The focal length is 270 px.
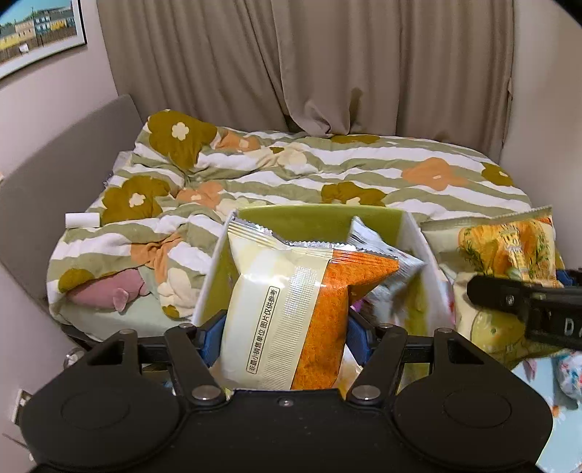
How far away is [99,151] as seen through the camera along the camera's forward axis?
3.083ft

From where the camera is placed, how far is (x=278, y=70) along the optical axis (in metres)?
1.028

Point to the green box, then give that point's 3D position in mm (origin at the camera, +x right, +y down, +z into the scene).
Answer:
(320, 222), at (45, -41, 365)

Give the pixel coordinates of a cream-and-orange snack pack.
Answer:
(291, 309)

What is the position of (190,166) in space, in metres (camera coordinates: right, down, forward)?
(-0.382, -0.343, 0.991)

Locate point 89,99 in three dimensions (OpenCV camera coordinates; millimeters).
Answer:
(-973, -754, 903)

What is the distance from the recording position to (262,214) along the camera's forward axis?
1.180 ft

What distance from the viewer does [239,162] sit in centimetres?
98.4

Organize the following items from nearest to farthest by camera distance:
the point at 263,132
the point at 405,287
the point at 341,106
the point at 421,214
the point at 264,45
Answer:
the point at 405,287, the point at 421,214, the point at 264,45, the point at 341,106, the point at 263,132

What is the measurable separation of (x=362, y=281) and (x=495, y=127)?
1536 millimetres

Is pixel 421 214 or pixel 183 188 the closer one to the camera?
pixel 421 214

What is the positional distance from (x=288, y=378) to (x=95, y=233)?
2.649ft

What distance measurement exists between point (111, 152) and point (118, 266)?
0.724 metres

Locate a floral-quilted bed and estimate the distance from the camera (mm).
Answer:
[363, 170], 954 mm

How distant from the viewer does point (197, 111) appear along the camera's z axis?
125.0 centimetres

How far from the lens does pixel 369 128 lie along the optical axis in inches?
47.15

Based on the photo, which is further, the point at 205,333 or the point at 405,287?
the point at 405,287

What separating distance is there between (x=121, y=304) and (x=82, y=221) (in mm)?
331

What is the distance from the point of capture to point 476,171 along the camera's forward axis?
901 mm

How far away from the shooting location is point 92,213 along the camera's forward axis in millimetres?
733
